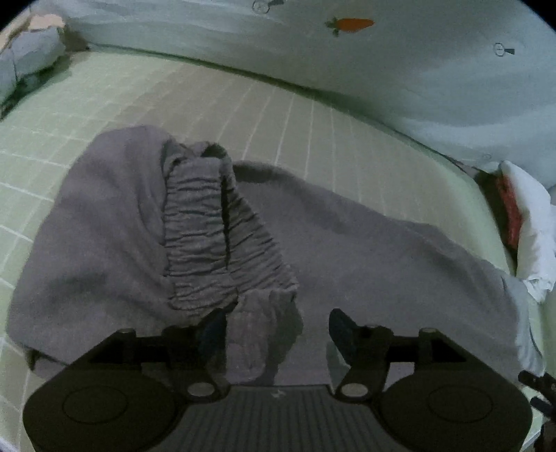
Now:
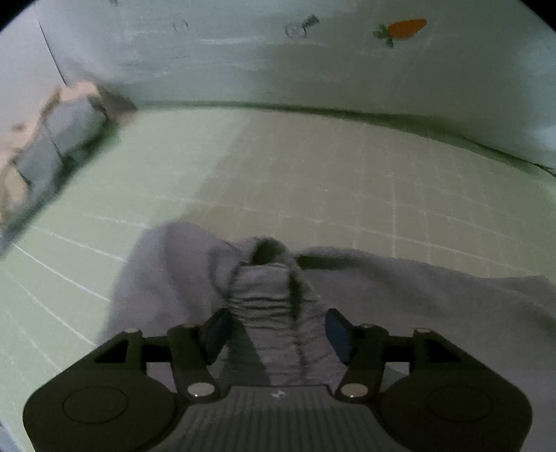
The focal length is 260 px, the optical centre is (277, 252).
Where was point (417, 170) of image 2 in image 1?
[334, 134]
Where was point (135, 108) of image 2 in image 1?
[87, 48]
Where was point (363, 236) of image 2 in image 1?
[281, 169]
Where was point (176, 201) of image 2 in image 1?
[122, 124]
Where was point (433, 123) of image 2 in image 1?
[356, 105]
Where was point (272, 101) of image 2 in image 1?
[219, 62]
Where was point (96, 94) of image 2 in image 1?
[62, 28]
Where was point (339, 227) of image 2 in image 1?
[261, 160]
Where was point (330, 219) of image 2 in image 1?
[255, 153]
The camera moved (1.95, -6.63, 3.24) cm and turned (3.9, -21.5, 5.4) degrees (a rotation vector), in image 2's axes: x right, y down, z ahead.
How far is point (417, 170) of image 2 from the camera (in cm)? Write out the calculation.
Same point in image 1: (334, 134)
Lens distortion: too large to triangulate
Estimated depth ≈ 29.9 cm
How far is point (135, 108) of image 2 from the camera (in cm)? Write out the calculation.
Same point in image 1: (87, 48)
Lens distortion: too large to triangulate
Estimated depth ≈ 49.3 cm
